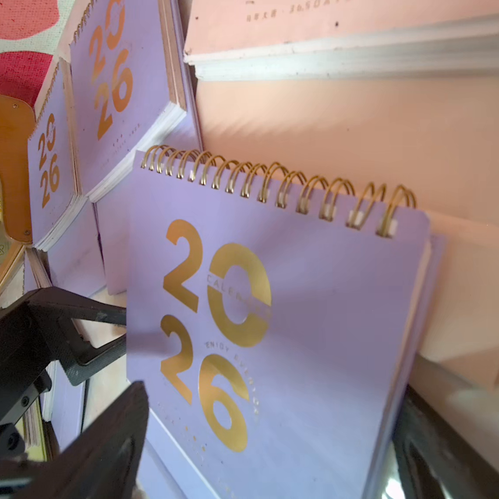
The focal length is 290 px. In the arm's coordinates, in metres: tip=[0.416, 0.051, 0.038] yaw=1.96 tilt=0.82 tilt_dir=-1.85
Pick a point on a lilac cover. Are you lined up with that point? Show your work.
Lilac cover: pixel (325, 365)
Spot straight below the gripper: (285, 386)
Offset right in the picture ≈ 0.016 m
Offset up in the picture ≈ 0.012 m
Picture right, in the arm's axes = (cos(yaw), sin(yaw)) = (cos(1.96), sin(1.96)) = (-0.379, 0.925)
Picture up, in the arm's axes = (-sin(yaw), cos(yaw)) = (-0.925, -0.379)
Move = offset right * picture right + offset up * picture up = 0.016 * (-0.379, 0.925) + 0.012 * (-0.925, -0.379) = (-0.017, 0.010) m
Target = tip + move = (0.416, 0.051) + (-0.017, 0.010) = (0.399, 0.061) m
Distance to move = sqrt((-0.017)^2 + 0.010^2) = 0.01972 m
Lined up (within 0.02 m)? 0.01972 < 0.02, so yes
